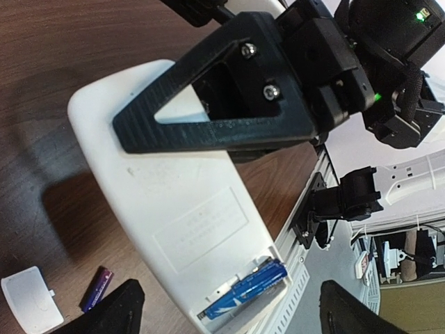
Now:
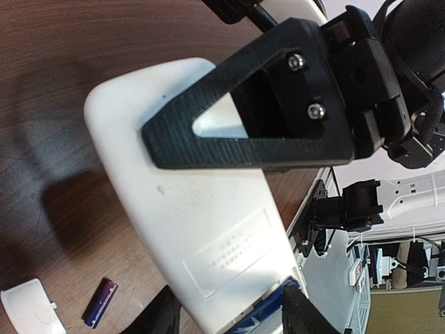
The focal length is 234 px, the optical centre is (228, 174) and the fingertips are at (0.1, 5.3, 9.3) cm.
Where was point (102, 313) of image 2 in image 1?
[98, 300]
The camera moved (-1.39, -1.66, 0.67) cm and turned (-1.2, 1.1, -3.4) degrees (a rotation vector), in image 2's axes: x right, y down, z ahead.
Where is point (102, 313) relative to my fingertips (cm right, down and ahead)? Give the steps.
Same point in image 1: (98, 300)
Lens distortion: too large to triangulate
Depth: about 14.1 cm
Right of the camera: about -9.7 cm
Down from the camera: about 10.7 cm
From the fingertips = (right, down, depth) - fingertips = (-9.7, 10.7, 14.1) - (0.1, 5.3, 9.3) = (-9.8, 5.4, 4.8) cm
Is that point where the fingertips would close? no
